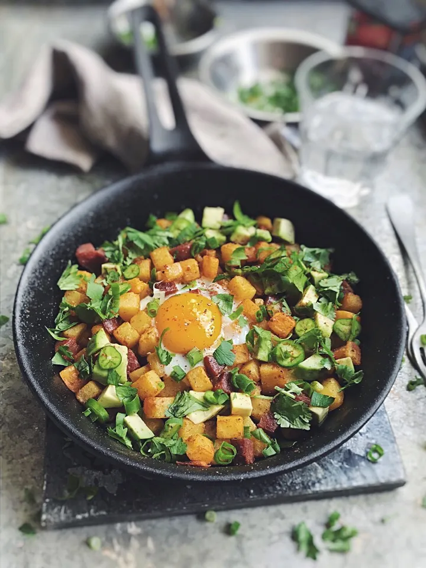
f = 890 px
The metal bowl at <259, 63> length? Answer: ~14.2 cm
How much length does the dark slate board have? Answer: ~22.5 cm
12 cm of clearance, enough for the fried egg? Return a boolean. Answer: true
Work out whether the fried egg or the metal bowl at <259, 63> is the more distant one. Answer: the metal bowl
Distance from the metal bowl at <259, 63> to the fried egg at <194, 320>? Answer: ~42.1 cm
